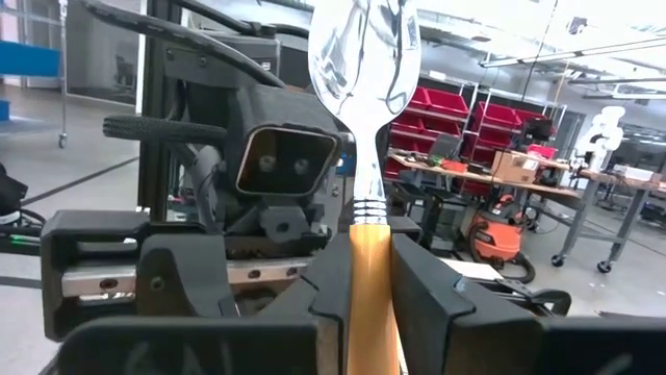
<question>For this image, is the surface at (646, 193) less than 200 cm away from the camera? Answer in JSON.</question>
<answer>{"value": false}</answer>
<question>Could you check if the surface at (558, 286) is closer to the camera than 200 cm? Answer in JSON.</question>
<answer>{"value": false}</answer>
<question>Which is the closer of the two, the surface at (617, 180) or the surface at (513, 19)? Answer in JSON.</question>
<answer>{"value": "surface at (617, 180)"}</answer>
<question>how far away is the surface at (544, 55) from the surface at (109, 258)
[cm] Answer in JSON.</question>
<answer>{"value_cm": 605}</answer>
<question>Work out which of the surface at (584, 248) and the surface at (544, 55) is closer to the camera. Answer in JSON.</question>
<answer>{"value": "surface at (584, 248)"}</answer>
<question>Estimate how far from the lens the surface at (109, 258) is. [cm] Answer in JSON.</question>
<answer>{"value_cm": 14}</answer>
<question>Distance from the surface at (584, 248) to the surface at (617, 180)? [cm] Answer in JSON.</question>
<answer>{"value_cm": 107}</answer>
